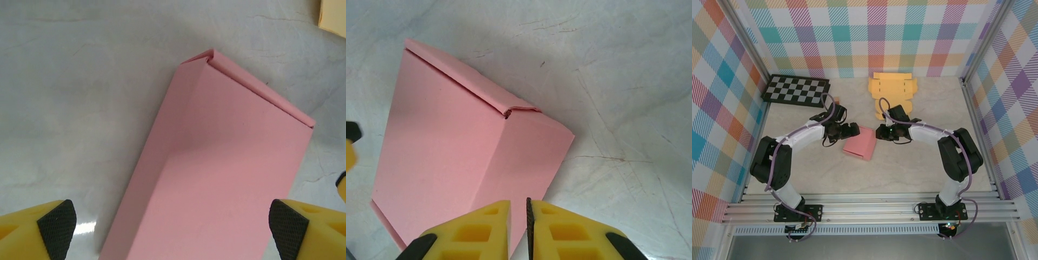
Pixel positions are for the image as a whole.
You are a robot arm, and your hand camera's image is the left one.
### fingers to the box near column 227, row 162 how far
~5.2 centimetres

